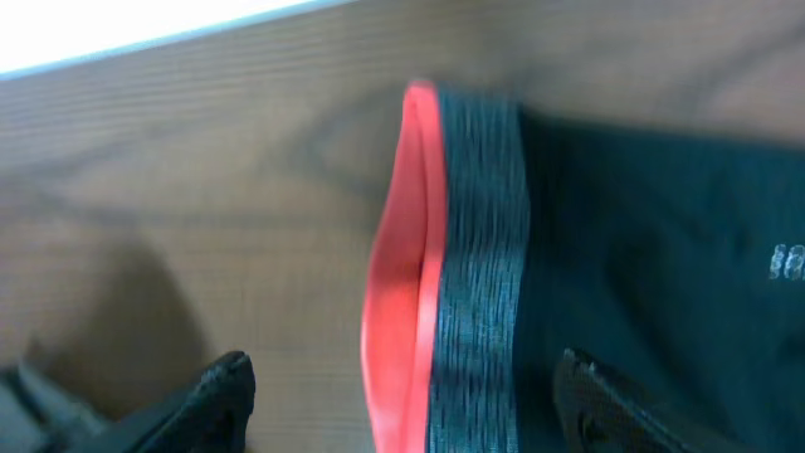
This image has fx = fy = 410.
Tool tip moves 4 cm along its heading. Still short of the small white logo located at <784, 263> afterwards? Yes.
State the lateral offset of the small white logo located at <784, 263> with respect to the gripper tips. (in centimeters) About 16.6 cm to the right.
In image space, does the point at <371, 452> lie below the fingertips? Yes.
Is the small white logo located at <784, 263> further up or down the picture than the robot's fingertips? In the picture, the small white logo located at <784, 263> appears further up.
